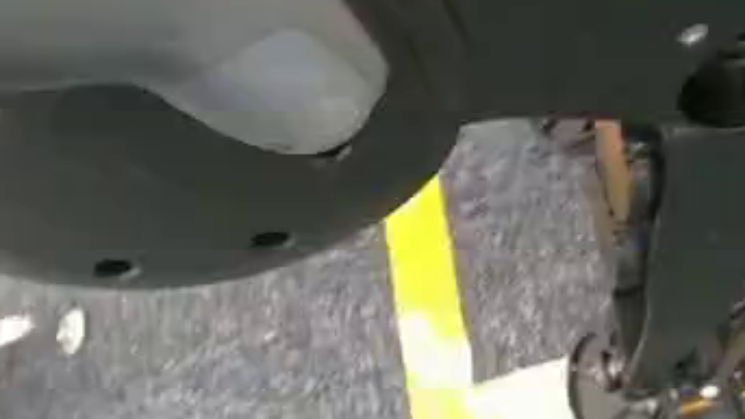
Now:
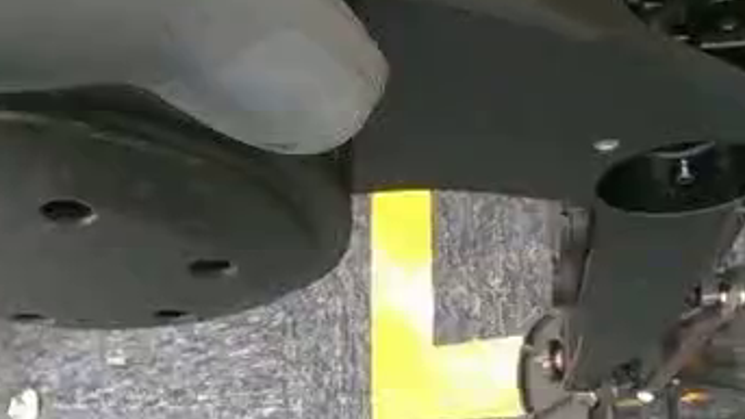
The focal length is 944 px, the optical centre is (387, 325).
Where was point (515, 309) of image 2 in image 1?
[553, 335]
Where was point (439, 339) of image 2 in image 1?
[479, 377]
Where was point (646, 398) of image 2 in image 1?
[711, 393]
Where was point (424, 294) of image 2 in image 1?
[456, 336]
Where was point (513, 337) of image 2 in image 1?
[556, 361]
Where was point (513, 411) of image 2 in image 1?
out of view
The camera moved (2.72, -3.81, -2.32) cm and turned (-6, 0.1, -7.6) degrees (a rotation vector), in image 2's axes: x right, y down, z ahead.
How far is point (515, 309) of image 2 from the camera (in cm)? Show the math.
In image 1: (553, 335)
Lens distortion: small
Without the rotation = (553, 335) rotated by (6, -0.1, 7.6) degrees = (556, 258)
Shift in y = 258 - 309 = -51 px
Pixels from centre = 258 - 325 = -67 px
Depth = (focal length * move down - pixels from centre * move ahead) / shift = (944 * (-3.81) - (-67) * (-2.32)) / (-51) = (-3596.64 - 155.44) / (-51) = -3752.08 / (-51) = 73.6 cm
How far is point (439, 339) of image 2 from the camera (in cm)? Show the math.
In image 1: (479, 377)
Lens distortion: small
Without the rotation = (479, 377) rotated by (6, -0.1, 7.6) degrees = (476, 290)
Shift in y = 290 - 339 = -49 px
Pixels from centre = 290 - 325 = -35 px
Depth = (focal length * move down - pixels from centre * move ahead) / shift = (944 * (-3.81) - (-35) * (-2.32)) / (-49) = (-3596.64 - 81.2) / (-49) = -3677.84 / (-49) = 75.1 cm
